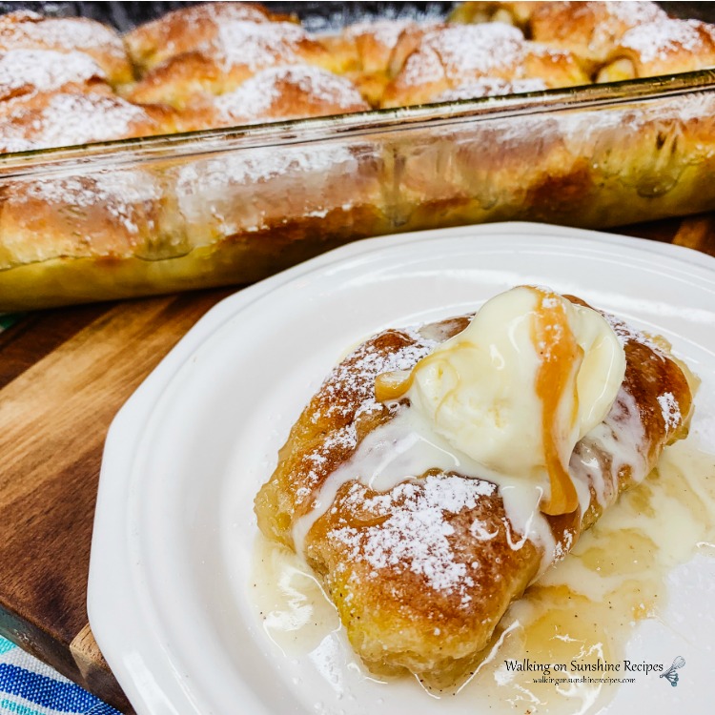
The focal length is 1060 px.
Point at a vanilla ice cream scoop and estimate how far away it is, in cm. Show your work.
Pixel: (519, 387)
Edges: (379, 398), (623, 364)
Apparent size = √((623 − 379)² + (398 − 364)²) = 246 px
True size ≈ 6.3 cm
Distance = focal length × true size / apparent size = 1060 × 6.3 / 246 = 27.1 cm
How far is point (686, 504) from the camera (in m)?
0.303
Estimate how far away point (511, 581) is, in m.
0.272
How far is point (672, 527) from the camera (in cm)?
29.8
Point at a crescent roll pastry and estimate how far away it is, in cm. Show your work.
Pixel: (461, 466)
Edges: (324, 581), (637, 333)
Apparent size = √((637 − 324)² + (581 − 333)²) = 399 px
True size ≈ 10.5 cm
Distance = focal length × true size / apparent size = 1060 × 10.5 / 399 = 27.9 cm
